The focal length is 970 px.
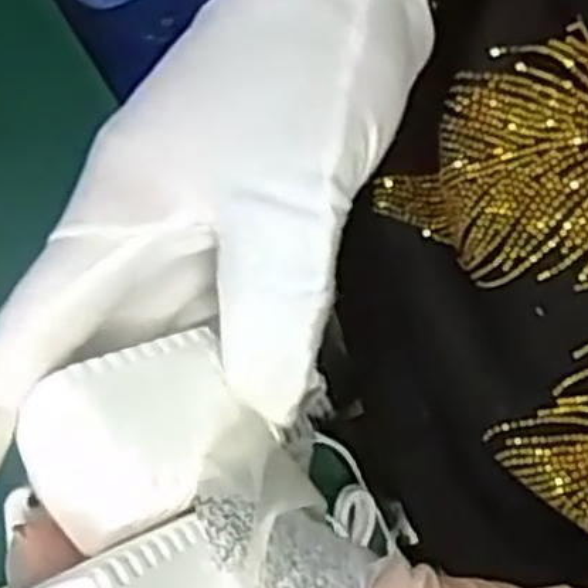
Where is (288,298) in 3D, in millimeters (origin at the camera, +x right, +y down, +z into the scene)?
(-1, 1, 217)

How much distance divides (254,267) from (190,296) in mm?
38

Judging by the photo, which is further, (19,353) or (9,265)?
(9,265)

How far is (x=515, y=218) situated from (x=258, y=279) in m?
0.086

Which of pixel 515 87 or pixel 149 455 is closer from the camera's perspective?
pixel 149 455

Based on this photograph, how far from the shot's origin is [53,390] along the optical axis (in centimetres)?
21.3

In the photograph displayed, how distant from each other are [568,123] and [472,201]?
0.038 metres

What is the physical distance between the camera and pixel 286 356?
0.224m

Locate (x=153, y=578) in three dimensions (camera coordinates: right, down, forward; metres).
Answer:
(-0.029, 0.059, 0.197)

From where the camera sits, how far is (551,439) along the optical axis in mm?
260

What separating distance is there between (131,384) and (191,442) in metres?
0.019

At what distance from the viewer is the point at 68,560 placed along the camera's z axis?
214mm

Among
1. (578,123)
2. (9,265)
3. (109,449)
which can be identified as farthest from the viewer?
(9,265)

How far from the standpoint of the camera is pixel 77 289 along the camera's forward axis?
0.216 metres

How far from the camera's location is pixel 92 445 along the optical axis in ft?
0.681

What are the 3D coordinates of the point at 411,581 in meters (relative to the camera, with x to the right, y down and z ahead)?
(0.025, 0.060, 0.202)

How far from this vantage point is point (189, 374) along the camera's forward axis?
0.232m

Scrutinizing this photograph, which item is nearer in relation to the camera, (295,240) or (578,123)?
(295,240)

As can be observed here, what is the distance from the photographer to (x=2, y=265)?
51.4cm

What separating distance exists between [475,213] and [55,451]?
0.138 metres

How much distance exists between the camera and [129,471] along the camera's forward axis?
20.7 centimetres

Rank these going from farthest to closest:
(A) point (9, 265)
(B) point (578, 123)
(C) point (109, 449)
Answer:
(A) point (9, 265), (B) point (578, 123), (C) point (109, 449)

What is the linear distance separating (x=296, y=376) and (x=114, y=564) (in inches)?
2.43
